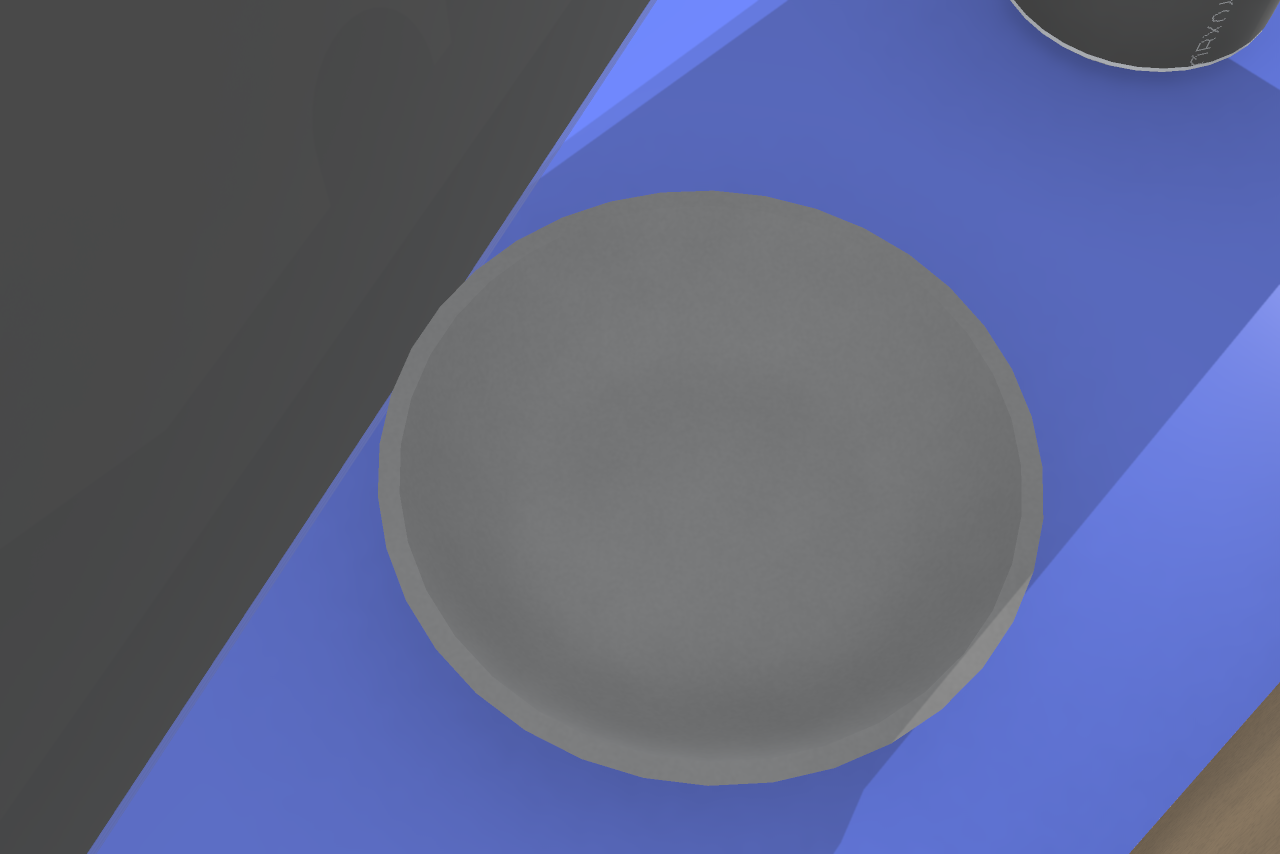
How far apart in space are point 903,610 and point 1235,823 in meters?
0.073

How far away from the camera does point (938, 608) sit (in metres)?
0.203

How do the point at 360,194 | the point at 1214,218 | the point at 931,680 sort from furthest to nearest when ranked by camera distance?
the point at 360,194 → the point at 1214,218 → the point at 931,680

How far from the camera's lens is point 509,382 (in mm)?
222

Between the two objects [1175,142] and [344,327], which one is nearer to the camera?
[1175,142]

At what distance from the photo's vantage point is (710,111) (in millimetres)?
261

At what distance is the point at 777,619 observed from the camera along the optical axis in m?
0.210

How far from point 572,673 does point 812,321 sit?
0.225ft

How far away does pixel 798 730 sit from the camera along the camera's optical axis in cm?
19.2

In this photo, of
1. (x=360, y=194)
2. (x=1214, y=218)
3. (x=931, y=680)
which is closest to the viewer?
(x=931, y=680)

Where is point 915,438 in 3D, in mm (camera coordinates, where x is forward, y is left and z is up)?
(220, -42, -2)

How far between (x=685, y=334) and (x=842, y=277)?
26mm

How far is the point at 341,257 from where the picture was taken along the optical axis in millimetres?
618

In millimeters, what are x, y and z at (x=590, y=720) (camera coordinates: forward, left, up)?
(191, 7, -39)

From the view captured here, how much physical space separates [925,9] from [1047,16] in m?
0.023

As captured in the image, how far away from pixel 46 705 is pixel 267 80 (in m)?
0.245

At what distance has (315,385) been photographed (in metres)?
0.646

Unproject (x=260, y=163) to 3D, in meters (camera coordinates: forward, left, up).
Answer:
(0.525, 0.138, 0.096)

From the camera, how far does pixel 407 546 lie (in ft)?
0.644

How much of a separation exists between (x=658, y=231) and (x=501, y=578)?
6.0 cm

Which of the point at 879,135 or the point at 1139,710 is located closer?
the point at 1139,710

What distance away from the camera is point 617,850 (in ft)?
0.649
